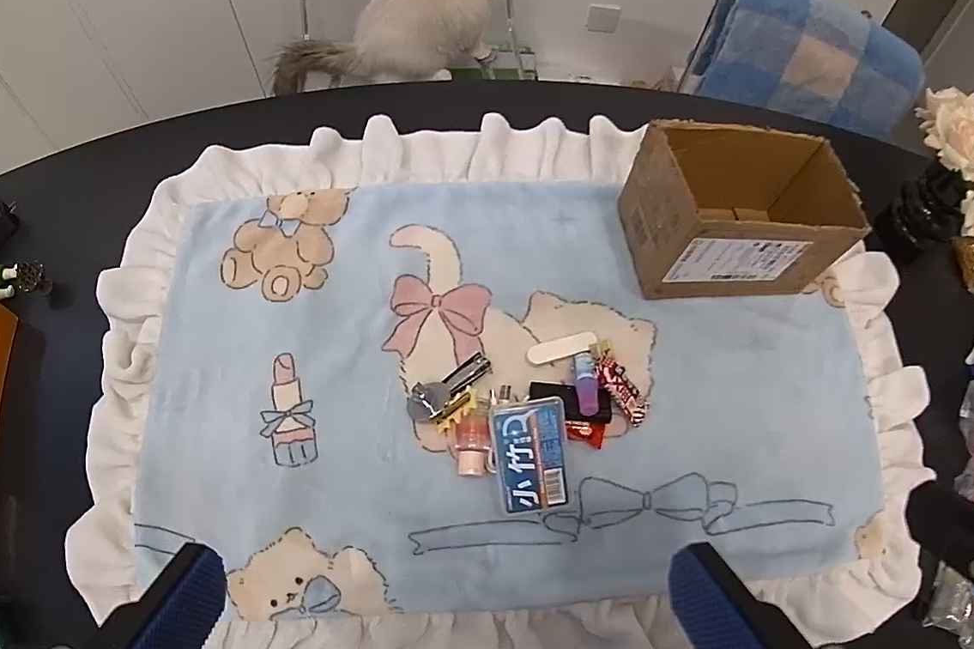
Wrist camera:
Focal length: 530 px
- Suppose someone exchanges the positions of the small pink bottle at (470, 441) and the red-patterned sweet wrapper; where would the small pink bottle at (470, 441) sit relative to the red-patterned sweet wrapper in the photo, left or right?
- right
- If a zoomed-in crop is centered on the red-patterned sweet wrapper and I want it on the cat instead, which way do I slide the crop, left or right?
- left
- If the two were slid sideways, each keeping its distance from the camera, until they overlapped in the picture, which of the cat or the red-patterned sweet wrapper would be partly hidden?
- the cat
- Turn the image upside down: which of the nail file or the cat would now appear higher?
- the nail file
